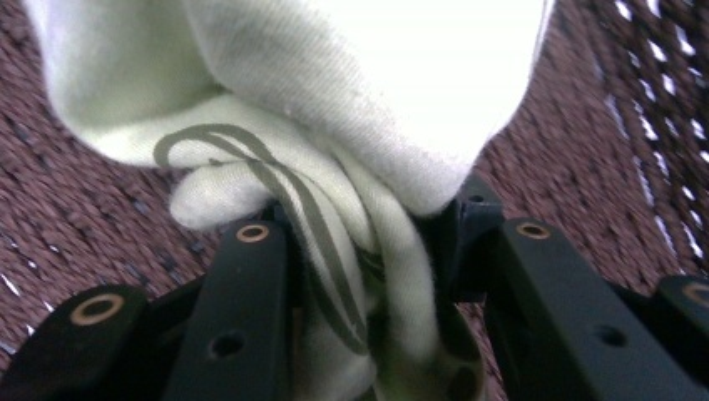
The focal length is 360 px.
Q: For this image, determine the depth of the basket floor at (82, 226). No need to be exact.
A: I'd estimate 12 cm.
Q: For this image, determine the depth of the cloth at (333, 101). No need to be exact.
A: I'd estimate 8 cm.
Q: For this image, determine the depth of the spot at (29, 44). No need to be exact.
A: I'd estimate 11 cm.
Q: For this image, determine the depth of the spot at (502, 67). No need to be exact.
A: I'd estimate 8 cm.
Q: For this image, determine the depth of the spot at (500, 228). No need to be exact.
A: I'd estimate 8 cm.
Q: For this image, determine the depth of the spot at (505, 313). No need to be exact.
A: I'd estimate 7 cm.
